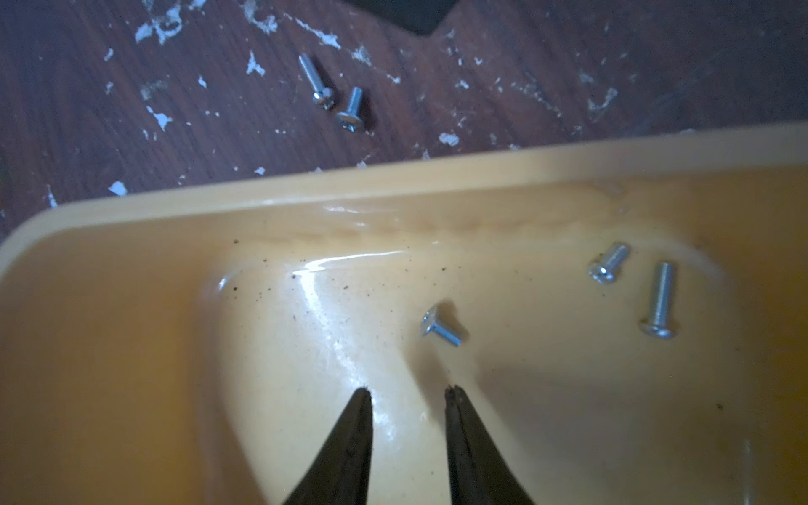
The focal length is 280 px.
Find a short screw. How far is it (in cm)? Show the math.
Position in the image: (604, 269)
Edge pixels: (596, 280), (619, 243)
Span in pixels = √((619 − 596)² + (280 − 243)²) = 44 px
Actual span ≈ 1.5 cm
Depth = focal length × actual span / span in pixels = 280 × 1.5 / 44 = 9.5 cm
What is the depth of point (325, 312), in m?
0.125
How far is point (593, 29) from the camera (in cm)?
10.0
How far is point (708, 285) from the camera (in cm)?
9.6
